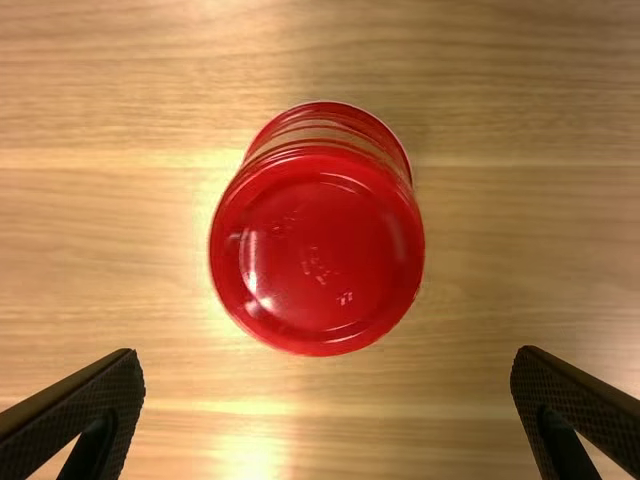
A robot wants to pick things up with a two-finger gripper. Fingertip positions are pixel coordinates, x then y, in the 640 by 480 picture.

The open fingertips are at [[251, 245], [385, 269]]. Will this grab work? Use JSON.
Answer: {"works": false, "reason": "too_narrow"}

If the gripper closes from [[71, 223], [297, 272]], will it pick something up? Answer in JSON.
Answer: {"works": false, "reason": "finger_hits_object"}

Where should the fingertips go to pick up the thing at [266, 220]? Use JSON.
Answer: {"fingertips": [[202, 215], [438, 244]]}

